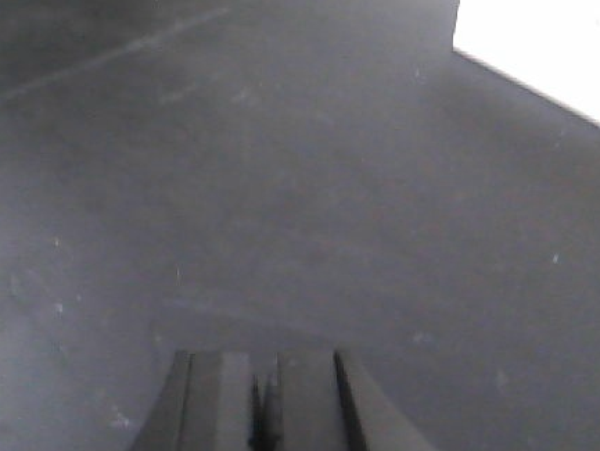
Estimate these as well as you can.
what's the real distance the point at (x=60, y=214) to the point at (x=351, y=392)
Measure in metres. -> 0.316 metres
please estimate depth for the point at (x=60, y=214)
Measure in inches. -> 15.0 inches
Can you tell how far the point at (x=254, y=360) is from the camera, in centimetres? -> 32.7 centimetres
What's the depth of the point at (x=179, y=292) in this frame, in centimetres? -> 35.1 centimetres
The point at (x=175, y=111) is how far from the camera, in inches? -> 18.0 inches
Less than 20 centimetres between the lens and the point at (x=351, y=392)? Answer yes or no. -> Yes
